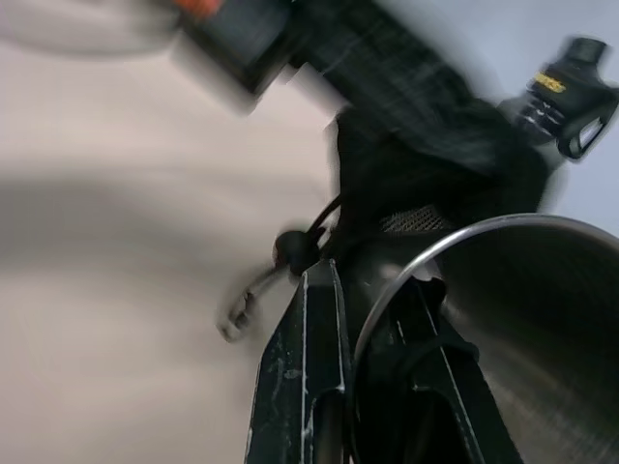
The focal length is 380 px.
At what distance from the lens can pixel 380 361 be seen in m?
0.066

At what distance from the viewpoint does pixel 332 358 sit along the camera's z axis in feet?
0.202

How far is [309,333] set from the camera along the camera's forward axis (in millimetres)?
65

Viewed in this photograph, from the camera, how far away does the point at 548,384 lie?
90 millimetres

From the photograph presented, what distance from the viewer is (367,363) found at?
6.8 cm

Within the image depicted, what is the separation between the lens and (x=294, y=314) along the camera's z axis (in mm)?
70

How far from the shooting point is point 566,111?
33.4 cm

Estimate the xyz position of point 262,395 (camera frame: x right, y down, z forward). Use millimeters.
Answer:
(-7, 26, 60)

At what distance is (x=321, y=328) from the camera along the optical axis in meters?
0.066

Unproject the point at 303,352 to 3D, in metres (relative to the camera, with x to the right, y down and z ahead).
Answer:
(0.000, 0.020, 0.062)

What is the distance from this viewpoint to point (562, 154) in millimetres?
346
